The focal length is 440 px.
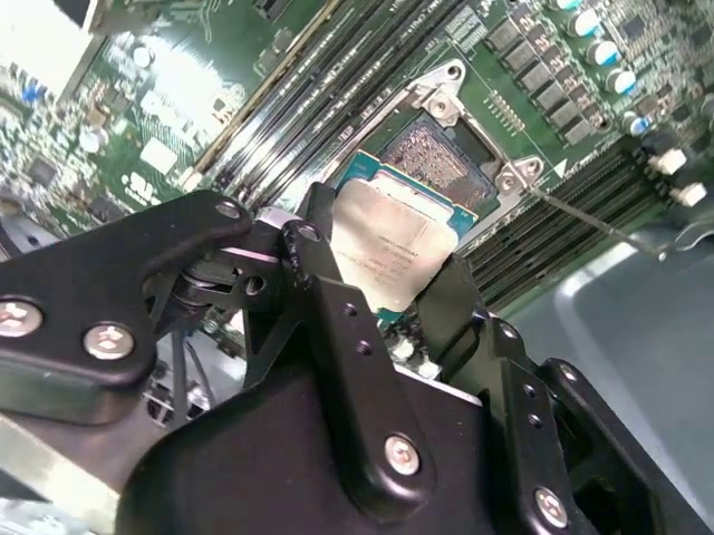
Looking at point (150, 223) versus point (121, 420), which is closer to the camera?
point (121, 420)

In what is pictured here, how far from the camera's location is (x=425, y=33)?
17.0 centimetres

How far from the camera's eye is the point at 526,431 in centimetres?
8.3

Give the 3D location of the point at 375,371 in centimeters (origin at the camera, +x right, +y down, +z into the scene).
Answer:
(0.3, 1.9, 7.6)

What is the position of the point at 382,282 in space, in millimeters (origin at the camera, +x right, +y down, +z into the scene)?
(10, 7, 158)

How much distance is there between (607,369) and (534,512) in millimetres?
144

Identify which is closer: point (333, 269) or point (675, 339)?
point (333, 269)

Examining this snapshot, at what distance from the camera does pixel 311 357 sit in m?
0.083

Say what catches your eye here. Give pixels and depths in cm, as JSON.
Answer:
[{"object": "open socket", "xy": [428, 149], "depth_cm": 19.2}]

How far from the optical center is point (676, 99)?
0.598 feet

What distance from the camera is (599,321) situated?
0.204m

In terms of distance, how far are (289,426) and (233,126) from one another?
0.155 m

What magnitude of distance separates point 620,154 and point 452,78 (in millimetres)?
81

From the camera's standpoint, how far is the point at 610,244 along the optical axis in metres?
0.219

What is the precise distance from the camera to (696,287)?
180 millimetres

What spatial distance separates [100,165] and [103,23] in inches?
3.95

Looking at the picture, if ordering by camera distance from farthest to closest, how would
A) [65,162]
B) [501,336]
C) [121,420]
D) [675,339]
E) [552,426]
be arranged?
[65,162] > [675,339] > [501,336] > [552,426] > [121,420]

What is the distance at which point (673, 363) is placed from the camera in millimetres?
167
